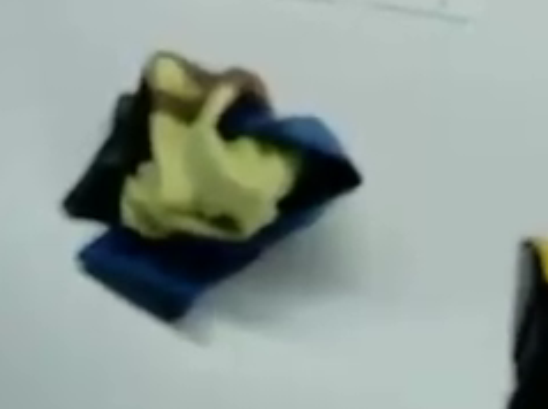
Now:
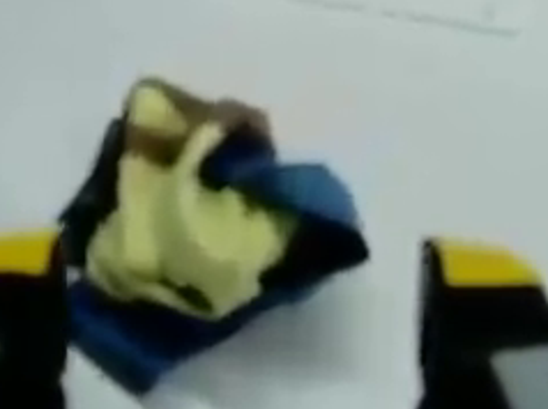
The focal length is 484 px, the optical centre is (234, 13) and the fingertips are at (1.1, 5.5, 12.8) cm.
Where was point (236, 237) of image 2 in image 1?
[257, 172]
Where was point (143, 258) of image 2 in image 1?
[179, 196]
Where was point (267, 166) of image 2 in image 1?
[273, 119]
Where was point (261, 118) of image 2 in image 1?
[260, 84]
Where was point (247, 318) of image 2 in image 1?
[264, 244]
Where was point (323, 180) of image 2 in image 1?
[317, 127]
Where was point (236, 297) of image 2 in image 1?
[260, 219]
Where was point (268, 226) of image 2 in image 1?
[280, 163]
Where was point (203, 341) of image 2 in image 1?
[230, 266]
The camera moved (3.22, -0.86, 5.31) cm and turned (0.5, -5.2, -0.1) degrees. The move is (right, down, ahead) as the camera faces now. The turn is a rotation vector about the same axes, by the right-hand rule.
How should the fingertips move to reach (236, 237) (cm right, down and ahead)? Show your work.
Same point in image 1: (257, 172)
Lens distortion: significant, but it mostly cancels in the depth
Corrected for the turn = (257, 172) rotated by (-0.5, 5.2, 0.1) degrees = (301, 178)
Disparity in x = 301 − 236 = 65 px
Pixels from centre = 301 − 234 = 67 px
Depth = (focal length × move right − pixels from centre × move ahead) ÷ disparity = (484 × 3.22 − 67 × 5.31) ÷ 65 = (1558.48 − 355.77) ÷ 65 = 1202.71 ÷ 65 = 18.5 cm
Right of the camera ≈ 0.0 cm
Down from the camera ≈ 9.3 cm
From the fingertips = (right, down, depth) − fingertips = (0.0, 9.3, 18.5) − (1.1, 5.5, 12.8) = (-1.1, 3.8, 5.7) cm
Would the fingertips close on that exact spot? no
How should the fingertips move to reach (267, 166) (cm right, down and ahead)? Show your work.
Same point in image 1: (273, 119)
Lens distortion: small
Corrected for the turn = (273, 119) rotated by (-0.5, 5.2, 0.1) degrees = (318, 125)
Disparity in x = 318 − 267 = 51 px
Pixels from centre = 318 − 234 = 84 px
Depth = (focal length × move right − pixels from centre × move ahead) ÷ disparity = (484 × 3.22 − 84 × 5.31) ÷ 51 = (1558.48 − 446.04) ÷ 51 = 1112.44 ÷ 51 = 21.8 cm
Right of the camera ≈ 1.5 cm
Down from the camera ≈ 7.2 cm
From the fingertips = (right, down, depth) − fingertips = (1.5, 7.2, 21.8) − (1.1, 5.5, 12.8) = (0.4, 1.7, 9.0) cm
Would the fingertips close on that exact spot? no
